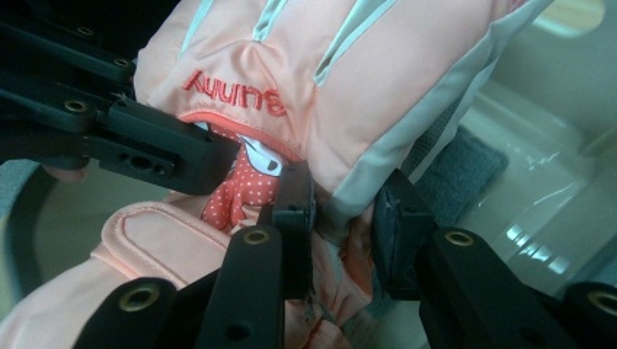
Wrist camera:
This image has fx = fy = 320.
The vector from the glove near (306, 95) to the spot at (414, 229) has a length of 4.4 cm.
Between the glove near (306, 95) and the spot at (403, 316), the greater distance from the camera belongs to the spot at (403, 316).
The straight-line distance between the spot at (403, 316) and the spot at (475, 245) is 11.0 cm.
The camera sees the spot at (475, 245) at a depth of 6.5 cm.
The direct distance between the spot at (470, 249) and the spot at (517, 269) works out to 12.3 cm.
